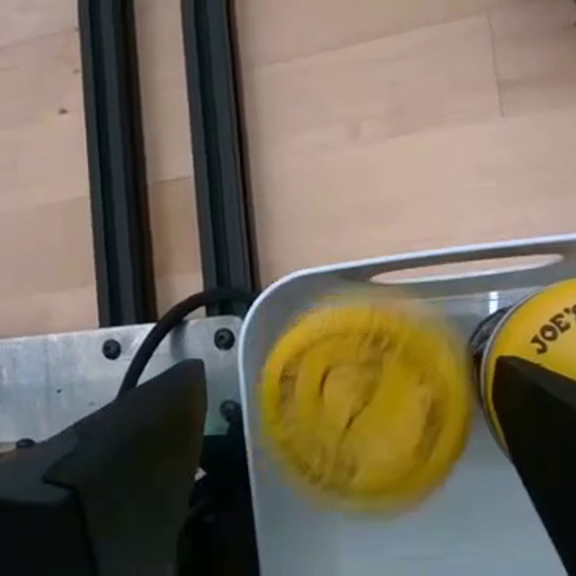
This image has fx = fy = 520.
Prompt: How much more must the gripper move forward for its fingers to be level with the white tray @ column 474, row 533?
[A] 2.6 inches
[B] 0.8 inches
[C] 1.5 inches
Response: A

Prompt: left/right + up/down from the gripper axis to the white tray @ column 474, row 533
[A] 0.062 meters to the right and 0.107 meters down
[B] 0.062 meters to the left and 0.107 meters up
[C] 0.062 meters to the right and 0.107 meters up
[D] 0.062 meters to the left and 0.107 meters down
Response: A

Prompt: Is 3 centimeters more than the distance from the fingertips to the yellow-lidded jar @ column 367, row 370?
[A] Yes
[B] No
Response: A

